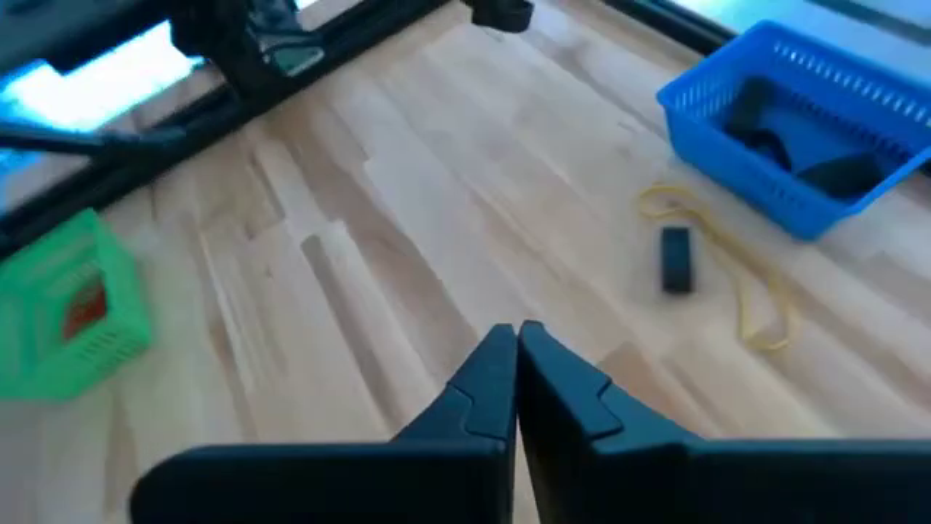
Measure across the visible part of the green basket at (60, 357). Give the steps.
Real size ≈ 16.6 cm
Opposite edges: (75, 216), (75, 395)
Size in the image = 395 − 216 = 179 px
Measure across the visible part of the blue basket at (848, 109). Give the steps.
Real size ≈ 11.7 cm
Opposite edges: (745, 196), (844, 53)
Size in the image = √((844 − 745)² + (196 − 53)²) = 174 px
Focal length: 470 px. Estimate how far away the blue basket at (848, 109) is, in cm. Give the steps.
Depth = focal length × real size / size in the image = 470 × 11.7 / 174 = 31.6 cm
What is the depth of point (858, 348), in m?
0.281
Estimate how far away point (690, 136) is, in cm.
34.4
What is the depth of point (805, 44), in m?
0.338
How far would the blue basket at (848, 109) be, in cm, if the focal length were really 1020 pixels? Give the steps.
Depth = focal length × real size / size in the image = 1020 × 11.7 / 174 = 68.6 cm
